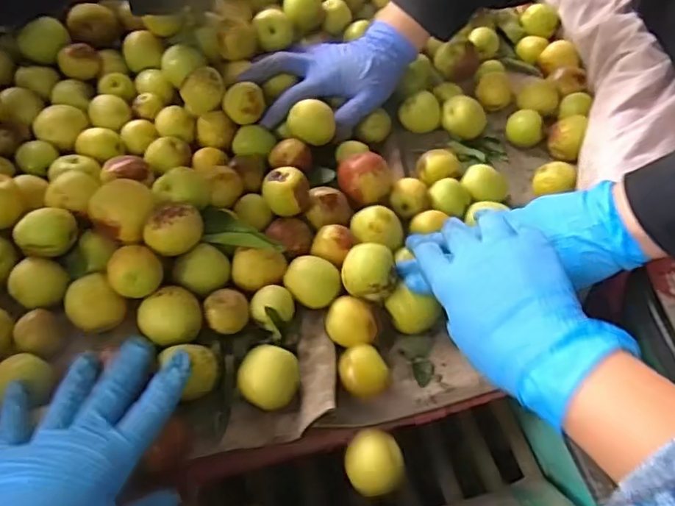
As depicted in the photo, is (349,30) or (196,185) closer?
(196,185)

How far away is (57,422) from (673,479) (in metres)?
0.29

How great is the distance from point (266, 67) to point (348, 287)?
222 mm

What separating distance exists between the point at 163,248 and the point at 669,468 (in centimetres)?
30.0

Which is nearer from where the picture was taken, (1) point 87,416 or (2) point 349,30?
(1) point 87,416

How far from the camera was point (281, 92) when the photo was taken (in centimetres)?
51.0

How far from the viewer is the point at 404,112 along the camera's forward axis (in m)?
0.55

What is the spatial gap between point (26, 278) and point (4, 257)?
26 mm

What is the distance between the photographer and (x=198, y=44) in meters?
0.52

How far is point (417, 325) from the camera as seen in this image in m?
0.41

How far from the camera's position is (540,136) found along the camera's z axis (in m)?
0.55

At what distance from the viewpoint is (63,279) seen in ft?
1.28

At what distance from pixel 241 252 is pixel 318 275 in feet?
0.19

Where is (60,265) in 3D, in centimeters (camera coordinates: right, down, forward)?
(-18.8, 0.9, 39.0)

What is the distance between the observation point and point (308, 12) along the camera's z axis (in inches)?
21.36

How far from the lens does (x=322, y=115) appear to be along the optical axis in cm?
48.3

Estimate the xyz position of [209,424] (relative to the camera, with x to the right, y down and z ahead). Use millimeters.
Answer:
(-79, 106, 355)

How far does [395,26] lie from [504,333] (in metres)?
0.34

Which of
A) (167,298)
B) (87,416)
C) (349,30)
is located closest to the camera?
(87,416)

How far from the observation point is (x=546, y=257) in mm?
333

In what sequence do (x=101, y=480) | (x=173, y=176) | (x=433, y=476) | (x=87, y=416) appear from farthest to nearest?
(x=433, y=476) → (x=173, y=176) → (x=87, y=416) → (x=101, y=480)

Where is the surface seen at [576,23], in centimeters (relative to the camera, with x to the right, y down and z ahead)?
(25.7, -24.7, 61.7)
